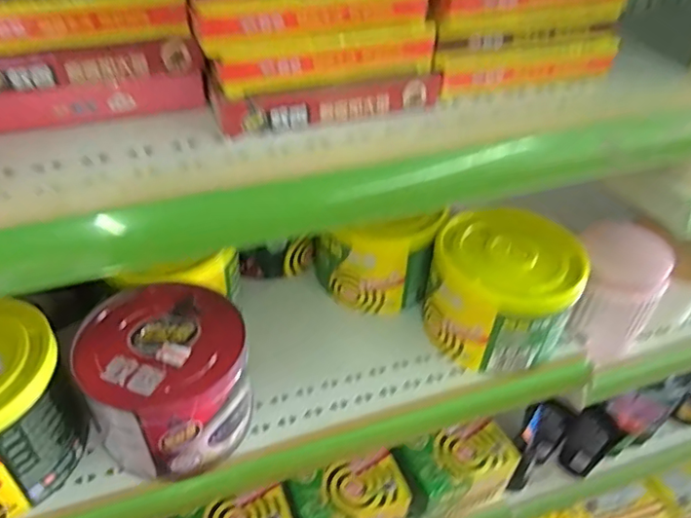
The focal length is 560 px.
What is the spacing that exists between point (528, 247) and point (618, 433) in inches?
15.40

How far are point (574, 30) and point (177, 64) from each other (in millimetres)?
255

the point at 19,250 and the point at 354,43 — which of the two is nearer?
the point at 19,250

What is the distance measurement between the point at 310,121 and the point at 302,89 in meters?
0.019

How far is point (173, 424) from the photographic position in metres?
0.408

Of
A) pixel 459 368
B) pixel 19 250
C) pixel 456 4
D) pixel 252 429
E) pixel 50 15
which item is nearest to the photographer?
pixel 19 250

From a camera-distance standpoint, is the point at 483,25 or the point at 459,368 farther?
the point at 459,368

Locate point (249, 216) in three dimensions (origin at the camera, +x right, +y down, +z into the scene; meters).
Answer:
(-0.050, -0.022, 0.292)

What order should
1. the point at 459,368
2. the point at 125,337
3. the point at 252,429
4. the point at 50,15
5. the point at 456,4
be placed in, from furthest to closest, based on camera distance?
the point at 459,368 → the point at 252,429 → the point at 125,337 → the point at 456,4 → the point at 50,15

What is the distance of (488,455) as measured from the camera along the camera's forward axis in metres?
0.730

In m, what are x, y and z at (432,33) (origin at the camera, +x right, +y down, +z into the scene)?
(0.052, -0.136, 0.342)

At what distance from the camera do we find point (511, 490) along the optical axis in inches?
32.01

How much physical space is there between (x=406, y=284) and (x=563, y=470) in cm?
48.7

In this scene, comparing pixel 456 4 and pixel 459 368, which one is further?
pixel 459 368

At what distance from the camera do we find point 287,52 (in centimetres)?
31.7

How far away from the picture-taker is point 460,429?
2.467 feet

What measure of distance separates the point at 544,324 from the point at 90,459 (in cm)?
41.3

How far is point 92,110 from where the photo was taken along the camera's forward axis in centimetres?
33.1

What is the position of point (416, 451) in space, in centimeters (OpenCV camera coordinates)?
(9.1, 24.8, 73.0)

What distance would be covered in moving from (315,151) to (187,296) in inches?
8.65

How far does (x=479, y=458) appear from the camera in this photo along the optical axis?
72.6cm

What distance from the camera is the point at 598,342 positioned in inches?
23.41

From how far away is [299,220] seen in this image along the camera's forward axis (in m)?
0.303
